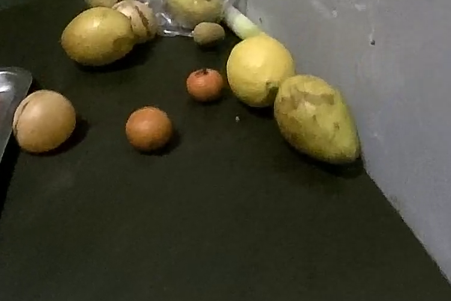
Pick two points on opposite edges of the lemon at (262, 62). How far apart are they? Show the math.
True size ≈ 5.5 cm
Endpoints: (237, 98), (278, 41)
Size in pixels = sqrt((278 - 237)^2 + (98 - 41)^2) = 70 px
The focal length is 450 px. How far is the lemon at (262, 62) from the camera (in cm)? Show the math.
Distance from the camera = focal length * true size / size in pixels = 450 * 5.5 / 70 = 35.4 cm
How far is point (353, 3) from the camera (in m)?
0.282
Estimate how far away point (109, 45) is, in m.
0.364
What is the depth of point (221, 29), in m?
0.412
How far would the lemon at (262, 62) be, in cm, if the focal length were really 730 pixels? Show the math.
Distance from the camera = focal length * true size / size in pixels = 730 * 5.5 / 70 = 57.4 cm
